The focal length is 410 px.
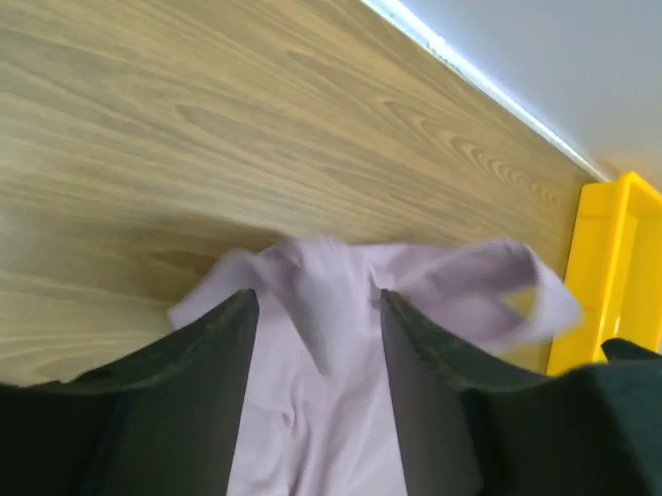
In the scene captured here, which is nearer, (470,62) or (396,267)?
(396,267)

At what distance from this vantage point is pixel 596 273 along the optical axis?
52.4cm

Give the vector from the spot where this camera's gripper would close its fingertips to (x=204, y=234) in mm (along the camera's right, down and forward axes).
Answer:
(-81, -30, 123)

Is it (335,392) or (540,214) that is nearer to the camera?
(335,392)

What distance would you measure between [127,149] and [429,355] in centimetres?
22.9

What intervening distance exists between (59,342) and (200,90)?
17.6 cm

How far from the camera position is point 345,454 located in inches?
13.71

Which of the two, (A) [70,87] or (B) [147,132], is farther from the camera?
(B) [147,132]

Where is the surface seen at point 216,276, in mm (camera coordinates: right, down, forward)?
(-79, 15, 273)

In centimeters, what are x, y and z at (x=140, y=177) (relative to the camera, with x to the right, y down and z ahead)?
(-11.9, -4.7, 24.7)

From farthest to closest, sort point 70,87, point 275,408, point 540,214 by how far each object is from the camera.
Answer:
1. point 540,214
2. point 275,408
3. point 70,87

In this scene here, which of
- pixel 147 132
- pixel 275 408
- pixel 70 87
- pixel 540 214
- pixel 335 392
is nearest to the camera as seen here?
pixel 70 87

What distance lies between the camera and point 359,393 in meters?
0.357

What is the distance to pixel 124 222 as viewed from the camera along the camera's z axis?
0.244 metres

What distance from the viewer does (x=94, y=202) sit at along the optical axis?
23.4 centimetres

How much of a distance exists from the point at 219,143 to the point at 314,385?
203 mm

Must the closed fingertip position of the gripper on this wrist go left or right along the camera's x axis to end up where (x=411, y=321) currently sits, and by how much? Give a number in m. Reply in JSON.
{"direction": "right", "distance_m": 0.026}

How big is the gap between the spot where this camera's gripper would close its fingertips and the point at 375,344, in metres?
0.227

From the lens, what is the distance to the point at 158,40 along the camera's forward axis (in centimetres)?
24.4

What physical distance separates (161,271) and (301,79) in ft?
0.563

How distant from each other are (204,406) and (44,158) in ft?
0.668

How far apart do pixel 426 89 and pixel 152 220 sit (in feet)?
0.886

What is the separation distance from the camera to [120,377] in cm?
7.1

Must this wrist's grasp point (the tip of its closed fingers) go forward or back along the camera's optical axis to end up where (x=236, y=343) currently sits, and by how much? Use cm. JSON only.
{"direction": "back", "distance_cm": 3.5}

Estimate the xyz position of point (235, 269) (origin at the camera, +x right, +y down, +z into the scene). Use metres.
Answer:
(-0.067, 0.010, 0.275)

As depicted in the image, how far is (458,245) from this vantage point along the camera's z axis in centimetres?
42.6

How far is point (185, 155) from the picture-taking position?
0.260m
